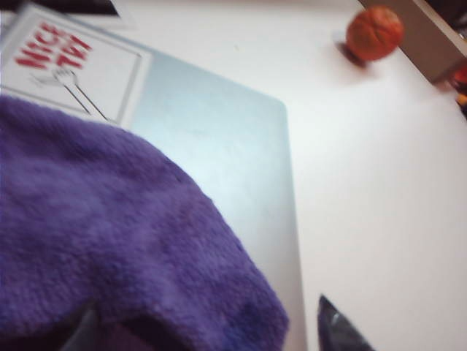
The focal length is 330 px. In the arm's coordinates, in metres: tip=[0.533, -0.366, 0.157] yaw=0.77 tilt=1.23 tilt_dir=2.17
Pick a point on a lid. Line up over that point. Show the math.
Lid: pixel (225, 161)
Going straight down, the gripper lands: below the picture
Gap right in the picture ≈ 0.034 m
Gap up in the picture ≈ 0.131 m
Picture right, in the arm's axes = (cos(yaw), sin(yaw)) = (cos(0.77), sin(0.77)) = (0.718, 0.696)
Picture up, in the arm's axes = (-sin(yaw), cos(yaw)) = (-0.696, 0.718)
Move = gap right × picture right + gap up × picture up = 0.034 × (0.718, 0.696) + 0.131 × (-0.696, 0.718) = (-0.067, 0.118) m
Goal = tip + move = (0.533, -0.366) + (-0.067, 0.118) = (0.466, -0.248) m
Distance to move = √((-0.067)² + 0.118²) = 0.136 m
Lined up already (within 0.02 m)? 0.136 ≥ 0.02, so no
